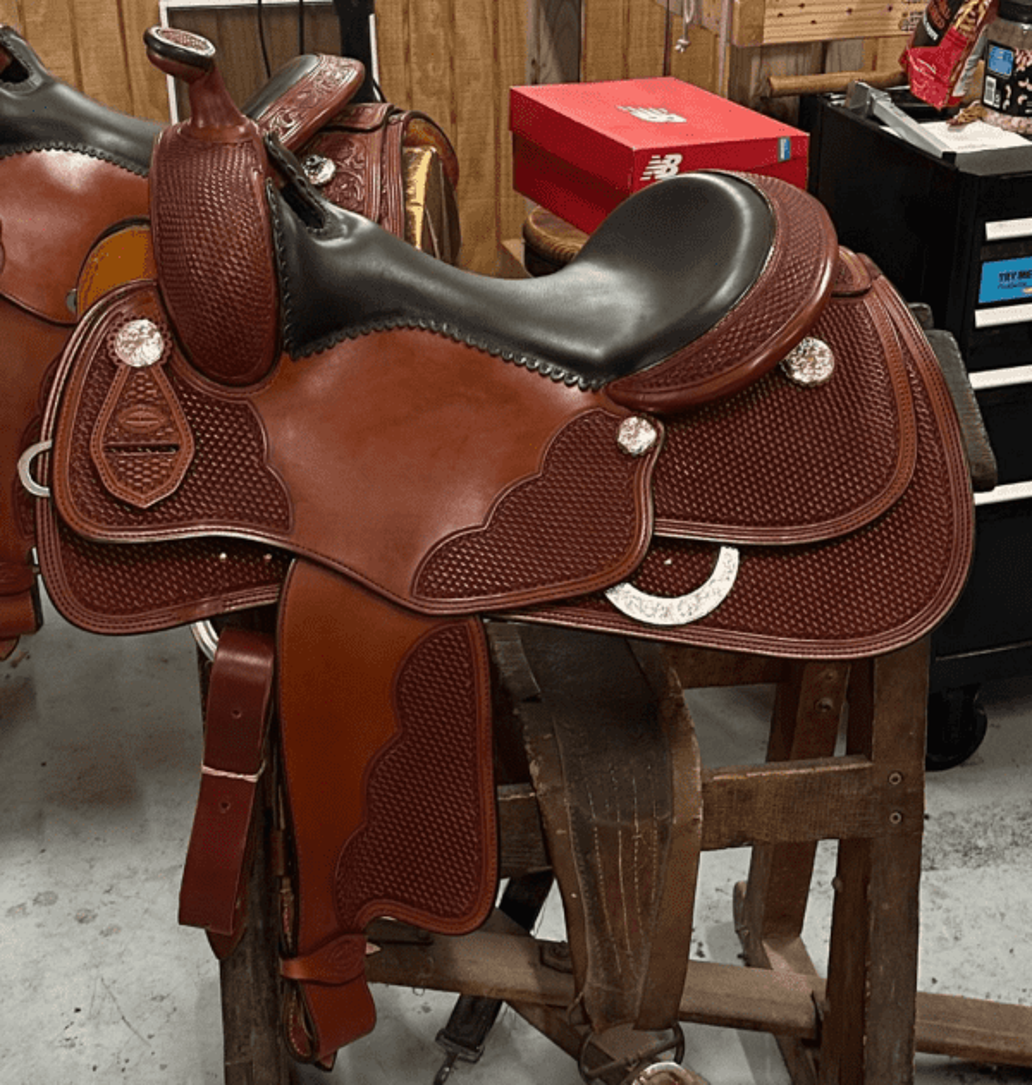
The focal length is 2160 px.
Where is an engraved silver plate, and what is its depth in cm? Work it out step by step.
Pixel: (680, 602)
Edges: (621, 612), (737, 576)
Span in the image = sqrt((737 - 621)^2 + (612 - 576)^2) = 121 px
Real span ≈ 8.7 cm
Distance = focal length * real span / span in the image = 2160 * 8.7 / 121 = 155.3 cm
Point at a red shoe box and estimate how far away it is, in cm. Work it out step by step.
Pixel: (637, 143)
Edges: (513, 147), (805, 136)
Span in the image = sqrt((805 - 513)^2 + (147 - 136)^2) = 292 px
Real span ≈ 33.5 cm
Distance = focal length * real span / span in the image = 2160 * 33.5 / 292 = 247.8 cm
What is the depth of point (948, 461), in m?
1.610
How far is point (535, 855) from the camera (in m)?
1.706
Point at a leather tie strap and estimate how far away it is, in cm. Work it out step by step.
Pixel: (227, 788)
Edges: (214, 950), (245, 630)
Span in the image = sqrt((245 - 214)^2 + (950 - 630)^2) = 321 px
Real span ≈ 23.4 cm
Distance = focal length * real span / span in the image = 2160 * 23.4 / 321 = 157.5 cm
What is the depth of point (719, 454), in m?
1.581
